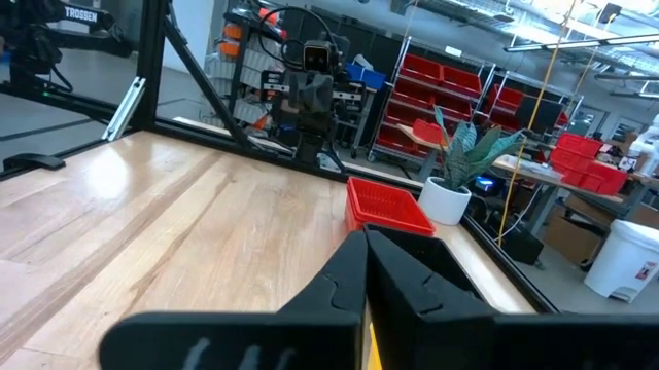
Q: What's the distance to point (477, 30) from the camera position in metres? Digits only.
A: 4.30
Q: I'm checking: point (493, 86) further than 2 meters from the camera? Yes or no?
A: yes
Q: From the camera, how far is point (636, 194) in metres? Digits only.
A: 2.67
